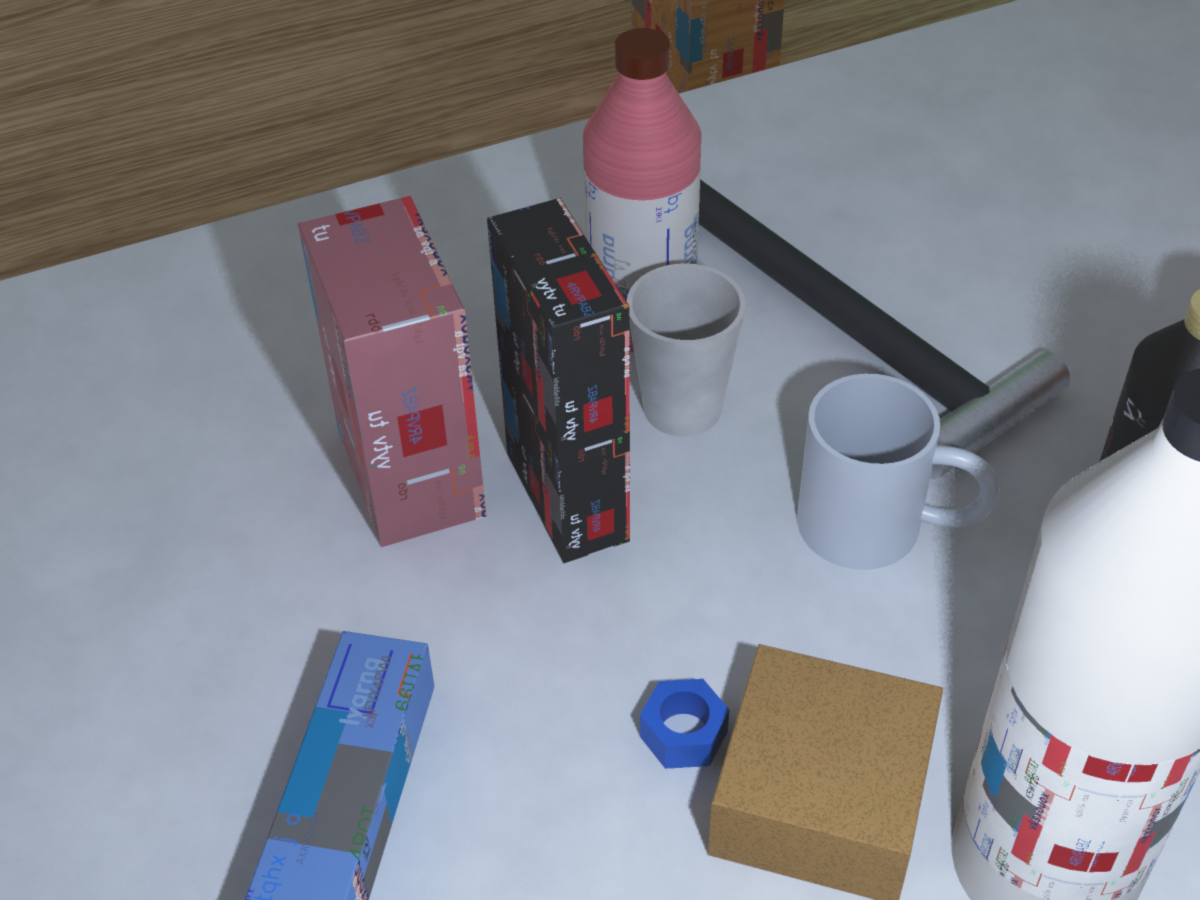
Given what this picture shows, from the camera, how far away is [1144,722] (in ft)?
1.980

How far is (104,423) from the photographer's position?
971 millimetres

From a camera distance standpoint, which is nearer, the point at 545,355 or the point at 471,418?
the point at 545,355

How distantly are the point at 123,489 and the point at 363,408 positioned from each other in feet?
0.645

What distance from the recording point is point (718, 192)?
1072mm

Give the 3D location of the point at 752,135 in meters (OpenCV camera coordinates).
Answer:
(0.108, -0.223, 1.152)

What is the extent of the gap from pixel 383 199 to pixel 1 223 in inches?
49.26

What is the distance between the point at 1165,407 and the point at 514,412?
341 mm

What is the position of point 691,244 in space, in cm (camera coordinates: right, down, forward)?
(5.4, -12.2, 96.2)

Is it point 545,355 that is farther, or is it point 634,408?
point 634,408

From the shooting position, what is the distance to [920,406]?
2.832ft

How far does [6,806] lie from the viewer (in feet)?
2.612

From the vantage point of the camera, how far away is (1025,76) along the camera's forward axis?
119.5cm

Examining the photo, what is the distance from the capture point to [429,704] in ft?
2.731

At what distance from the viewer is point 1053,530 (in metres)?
0.596

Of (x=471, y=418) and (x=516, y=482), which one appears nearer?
(x=471, y=418)

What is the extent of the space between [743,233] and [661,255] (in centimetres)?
11.4
